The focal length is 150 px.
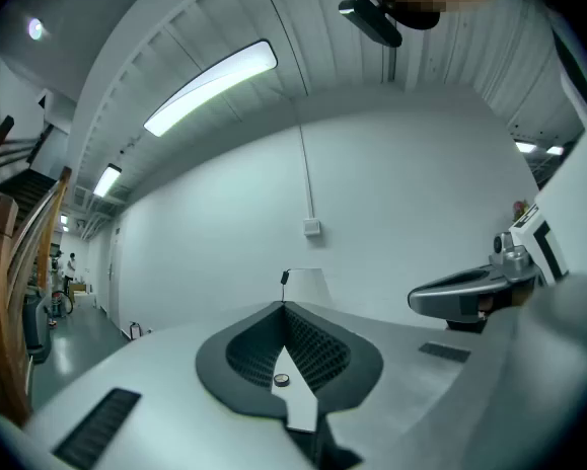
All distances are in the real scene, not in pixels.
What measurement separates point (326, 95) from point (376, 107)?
443 millimetres

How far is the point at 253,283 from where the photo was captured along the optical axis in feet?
2.880

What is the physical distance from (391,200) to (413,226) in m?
0.177

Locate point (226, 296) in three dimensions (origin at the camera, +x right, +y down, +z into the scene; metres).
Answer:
(-0.432, 0.406, 0.917)

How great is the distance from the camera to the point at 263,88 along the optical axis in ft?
3.358

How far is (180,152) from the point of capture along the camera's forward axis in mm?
1517

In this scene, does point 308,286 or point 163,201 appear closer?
point 308,286

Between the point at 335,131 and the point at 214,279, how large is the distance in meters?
1.330

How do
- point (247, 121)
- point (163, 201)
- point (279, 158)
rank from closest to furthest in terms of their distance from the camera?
point (279, 158) → point (247, 121) → point (163, 201)

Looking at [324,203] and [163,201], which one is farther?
[163,201]

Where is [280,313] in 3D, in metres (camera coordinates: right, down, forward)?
(-0.009, 0.055, 0.100)

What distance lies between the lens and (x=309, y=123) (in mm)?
992

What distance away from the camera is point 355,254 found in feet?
2.447

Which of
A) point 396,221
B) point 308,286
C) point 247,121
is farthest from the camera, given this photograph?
point 247,121

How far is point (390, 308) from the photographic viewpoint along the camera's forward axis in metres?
0.641

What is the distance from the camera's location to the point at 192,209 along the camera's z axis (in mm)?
1193

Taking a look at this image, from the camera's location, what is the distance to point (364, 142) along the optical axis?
32.90 inches

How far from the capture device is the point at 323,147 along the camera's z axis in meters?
0.915

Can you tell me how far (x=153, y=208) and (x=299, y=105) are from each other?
79.44 inches

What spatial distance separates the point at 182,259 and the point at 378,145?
1.686 metres

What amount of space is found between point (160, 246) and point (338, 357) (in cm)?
182.9

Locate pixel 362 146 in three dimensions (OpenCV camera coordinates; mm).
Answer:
(440, -553, 835)
